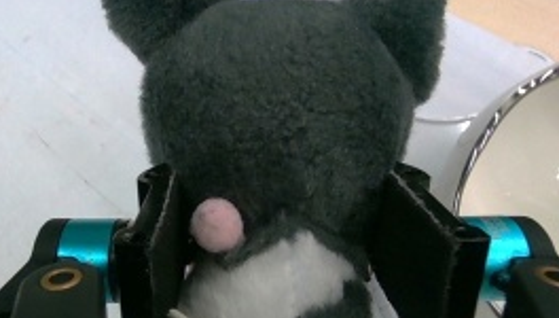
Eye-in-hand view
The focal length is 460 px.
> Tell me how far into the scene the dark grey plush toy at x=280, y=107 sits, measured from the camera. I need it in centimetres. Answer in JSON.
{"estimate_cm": 8}
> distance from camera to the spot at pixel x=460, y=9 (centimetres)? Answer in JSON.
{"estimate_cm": 35}
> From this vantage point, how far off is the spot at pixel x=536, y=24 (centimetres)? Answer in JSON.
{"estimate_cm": 35}
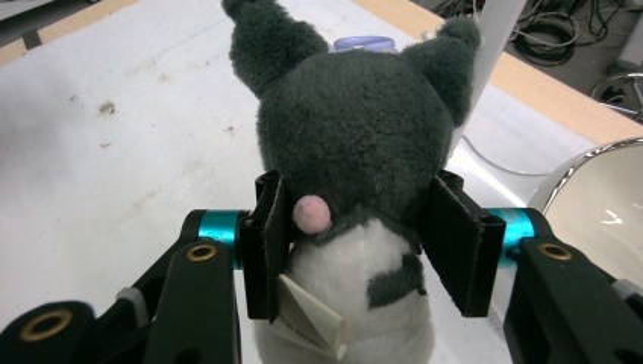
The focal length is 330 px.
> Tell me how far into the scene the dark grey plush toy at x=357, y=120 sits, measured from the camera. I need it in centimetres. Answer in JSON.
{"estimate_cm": 8}
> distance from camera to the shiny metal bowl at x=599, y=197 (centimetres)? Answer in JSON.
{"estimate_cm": 24}
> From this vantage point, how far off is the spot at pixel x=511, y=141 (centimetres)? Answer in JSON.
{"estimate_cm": 32}
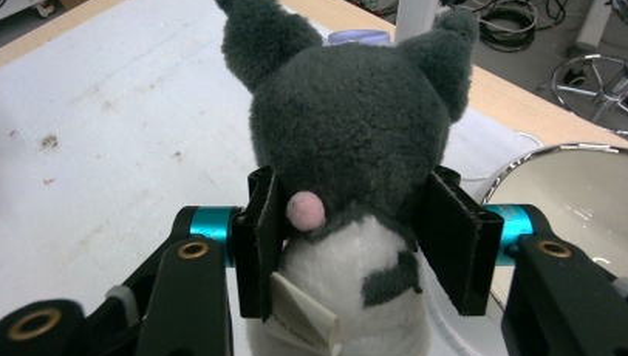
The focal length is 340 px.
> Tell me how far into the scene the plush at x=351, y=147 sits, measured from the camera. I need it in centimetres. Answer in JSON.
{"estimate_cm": 8}
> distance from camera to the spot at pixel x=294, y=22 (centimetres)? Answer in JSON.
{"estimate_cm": 9}
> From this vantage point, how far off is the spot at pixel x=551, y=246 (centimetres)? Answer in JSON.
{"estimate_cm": 7}
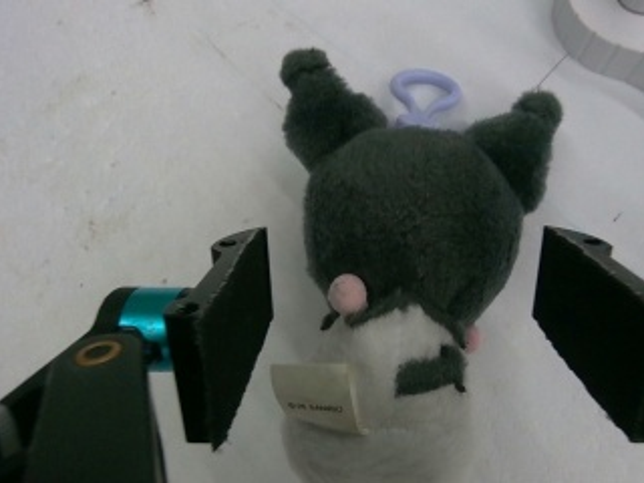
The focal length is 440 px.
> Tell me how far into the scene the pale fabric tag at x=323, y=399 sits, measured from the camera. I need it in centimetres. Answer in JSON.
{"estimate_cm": 9}
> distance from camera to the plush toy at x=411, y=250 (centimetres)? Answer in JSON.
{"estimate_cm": 10}
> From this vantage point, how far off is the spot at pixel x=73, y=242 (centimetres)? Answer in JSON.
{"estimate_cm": 18}
